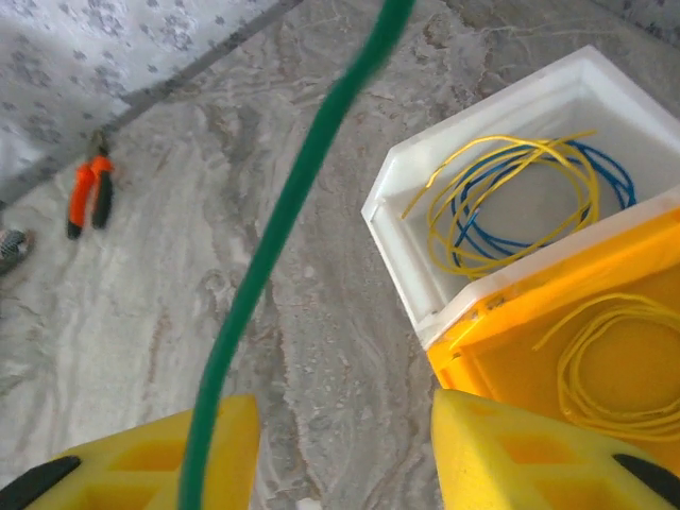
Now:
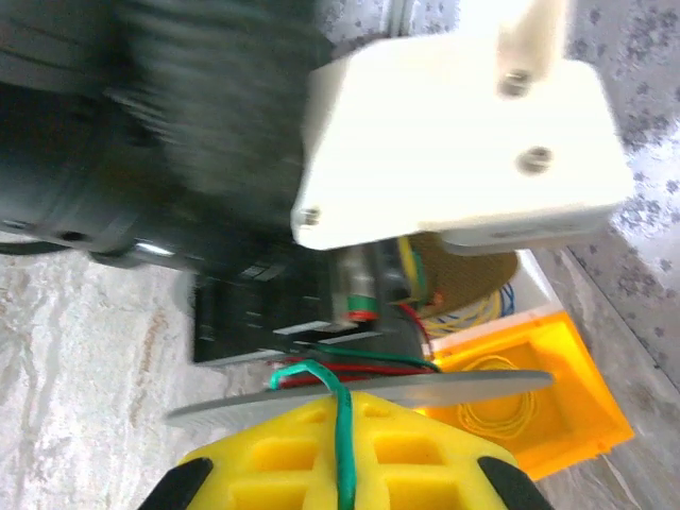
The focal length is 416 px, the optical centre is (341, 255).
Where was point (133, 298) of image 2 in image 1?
[140, 301]
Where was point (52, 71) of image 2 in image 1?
out of view
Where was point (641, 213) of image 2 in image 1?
out of view
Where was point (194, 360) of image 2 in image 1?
moved
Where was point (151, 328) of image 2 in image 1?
[156, 333]
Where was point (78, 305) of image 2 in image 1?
[94, 319]
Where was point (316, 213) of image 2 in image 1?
out of view
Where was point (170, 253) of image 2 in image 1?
out of view
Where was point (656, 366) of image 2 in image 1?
out of view
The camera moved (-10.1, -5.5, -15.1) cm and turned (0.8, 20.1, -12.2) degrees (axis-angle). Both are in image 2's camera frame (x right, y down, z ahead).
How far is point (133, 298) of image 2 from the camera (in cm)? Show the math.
Same point in image 1: (140, 301)
Lens distortion: small
With the camera's turn undone = (140, 301) rotated by (-0.8, -20.1, 12.2) degrees = (-96, 246)
Parallax in x = -96 − 133 = -229 px
Pixels from centre = -96 − 341 = -437 px
Depth = (focal length × move right − pixels from centre × move ahead) / parallax = (416 × (-10.1) − (-437) × (-15.1)) / (-229) = (-4201.6 − 6598.7) / (-229) = -10800.3 / (-229) = 47.2 cm
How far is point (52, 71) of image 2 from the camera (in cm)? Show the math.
Same point in image 1: out of view, so can't triangulate
Depth ≈ 6.6 cm
